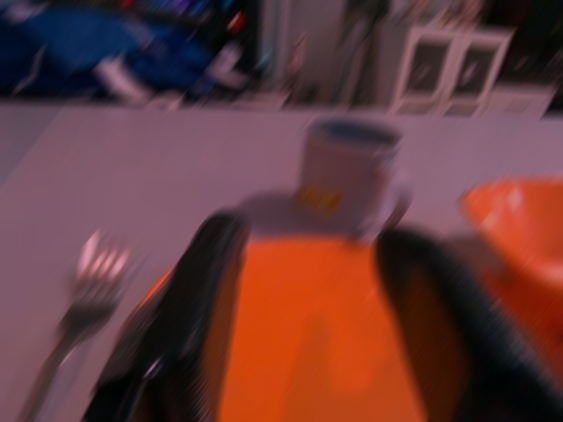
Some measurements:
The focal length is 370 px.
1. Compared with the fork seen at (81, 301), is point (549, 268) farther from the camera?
Yep.
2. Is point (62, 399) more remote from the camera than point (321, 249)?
Nope.
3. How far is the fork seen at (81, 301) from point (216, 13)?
1036 millimeters.
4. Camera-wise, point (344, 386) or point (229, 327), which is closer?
Point (229, 327).
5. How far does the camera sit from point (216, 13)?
1040 millimeters.
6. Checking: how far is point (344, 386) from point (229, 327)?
120 millimeters.
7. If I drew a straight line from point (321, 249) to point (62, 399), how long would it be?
173 millimeters.
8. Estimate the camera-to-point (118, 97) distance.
639 millimeters.
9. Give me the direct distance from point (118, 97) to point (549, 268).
655 millimeters.
